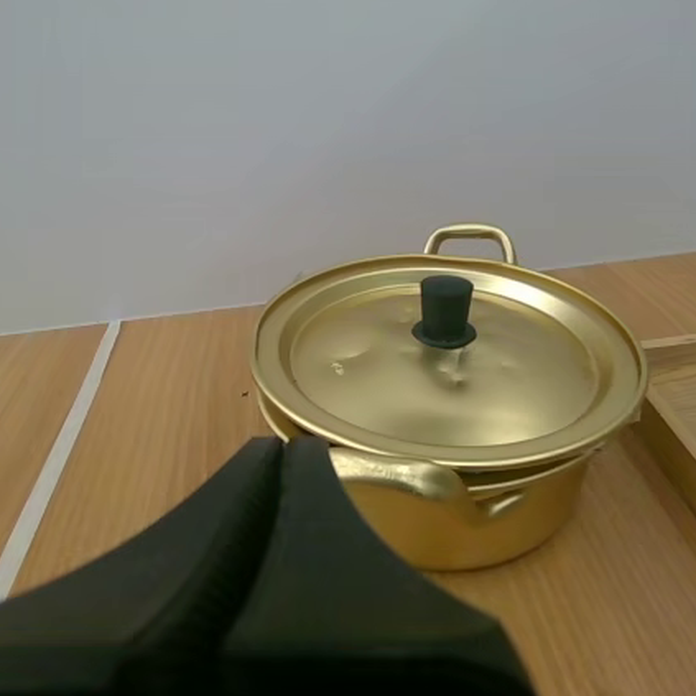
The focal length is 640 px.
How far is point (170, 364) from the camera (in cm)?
43.4
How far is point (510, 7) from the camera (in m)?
0.41
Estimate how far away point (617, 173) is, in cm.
47.3
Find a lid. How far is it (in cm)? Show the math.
Position in the image: (477, 364)
Edges: (267, 309), (646, 378)
Span in pixels = sqrt((646 - 267)^2 + (378 - 309)^2) = 385 px
Physical span: about 17.3 cm
Depth = focal length * physical span / span in pixels = 640 * 17.3 / 385 = 28.8 cm
